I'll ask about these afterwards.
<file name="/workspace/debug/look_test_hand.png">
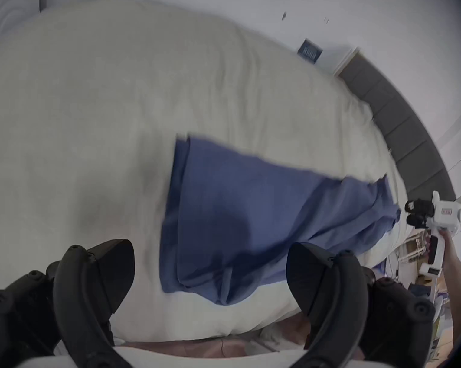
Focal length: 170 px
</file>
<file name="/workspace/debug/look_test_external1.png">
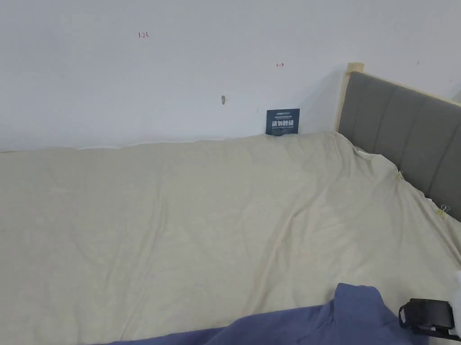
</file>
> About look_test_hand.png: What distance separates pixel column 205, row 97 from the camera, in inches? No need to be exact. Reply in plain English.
10 inches, roughly.
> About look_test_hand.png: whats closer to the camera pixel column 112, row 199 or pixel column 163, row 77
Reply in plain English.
I'd say pixel column 112, row 199.
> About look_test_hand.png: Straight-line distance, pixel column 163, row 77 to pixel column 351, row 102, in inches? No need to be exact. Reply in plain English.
It comes to 36 inches.
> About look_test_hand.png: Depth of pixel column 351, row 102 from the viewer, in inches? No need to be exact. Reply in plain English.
Approximately 28 inches.
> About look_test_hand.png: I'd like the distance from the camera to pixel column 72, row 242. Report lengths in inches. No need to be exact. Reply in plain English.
Around 4 inches.
